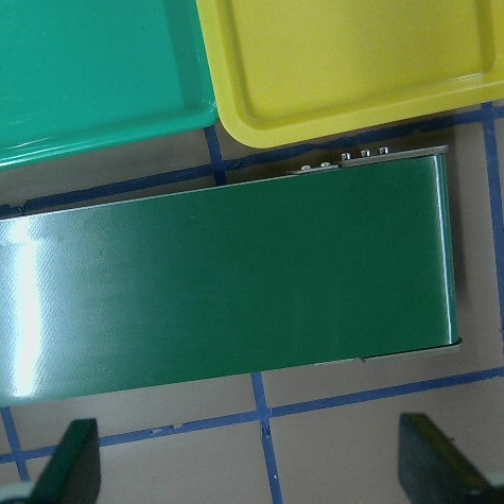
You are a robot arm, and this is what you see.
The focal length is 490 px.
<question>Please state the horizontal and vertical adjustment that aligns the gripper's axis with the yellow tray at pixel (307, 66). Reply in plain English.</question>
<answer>In the gripper frame, pointing the fingers straight at the yellow tray at pixel (307, 66) calls for a shift of 71 mm to the right and 184 mm up.</answer>
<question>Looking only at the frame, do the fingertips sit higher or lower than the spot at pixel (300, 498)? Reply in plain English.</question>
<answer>The fingertips are higher in the frame.</answer>
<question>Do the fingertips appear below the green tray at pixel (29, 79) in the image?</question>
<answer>Yes.</answer>
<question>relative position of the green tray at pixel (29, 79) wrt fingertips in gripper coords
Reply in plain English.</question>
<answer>167 mm to the left, 174 mm up and 284 mm forward in the gripper frame.</answer>
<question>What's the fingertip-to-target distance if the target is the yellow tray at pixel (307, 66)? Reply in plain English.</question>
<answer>It measures 344 mm.</answer>
